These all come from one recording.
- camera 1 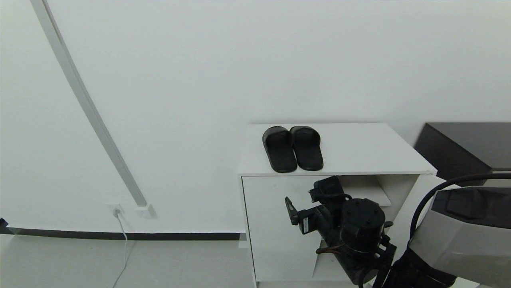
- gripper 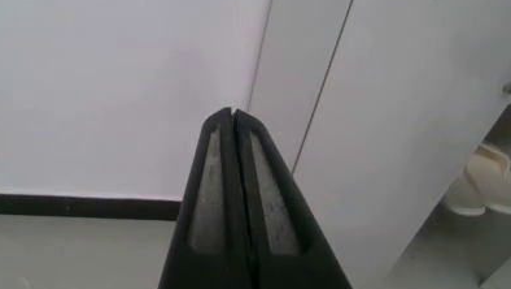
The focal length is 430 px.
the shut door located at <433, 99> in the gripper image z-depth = 601 mm.
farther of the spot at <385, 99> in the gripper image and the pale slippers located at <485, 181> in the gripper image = The pale slippers located at <485, 181> in the gripper image.
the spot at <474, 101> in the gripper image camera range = 617 mm.
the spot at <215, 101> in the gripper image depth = 900 mm.
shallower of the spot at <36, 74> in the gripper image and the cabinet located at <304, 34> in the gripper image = The cabinet located at <304, 34> in the gripper image.
